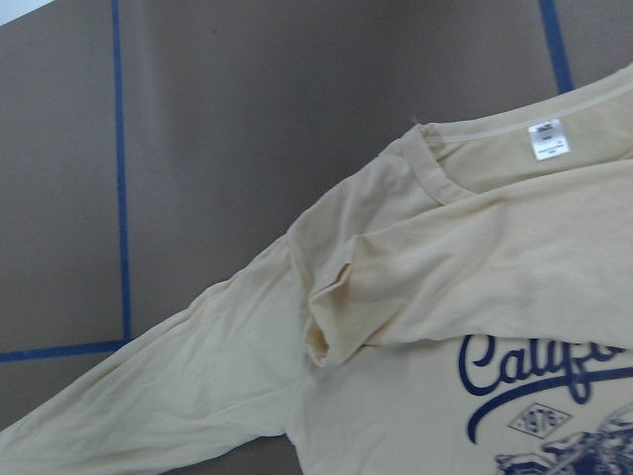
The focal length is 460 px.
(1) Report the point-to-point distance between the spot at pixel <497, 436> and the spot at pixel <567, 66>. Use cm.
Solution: Estimated: 26.0 cm.
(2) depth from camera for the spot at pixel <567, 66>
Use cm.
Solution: It's roughly 32.1 cm from the lens.
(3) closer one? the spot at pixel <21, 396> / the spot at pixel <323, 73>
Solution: The spot at pixel <323, 73> sits closer.
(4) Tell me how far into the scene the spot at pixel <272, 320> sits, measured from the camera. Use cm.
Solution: 37.9 cm.
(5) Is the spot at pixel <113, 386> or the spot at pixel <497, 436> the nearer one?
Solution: That would be the spot at pixel <497, 436>.
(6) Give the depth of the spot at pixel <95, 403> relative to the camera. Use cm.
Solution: The camera is 43.3 cm from the spot at pixel <95, 403>.
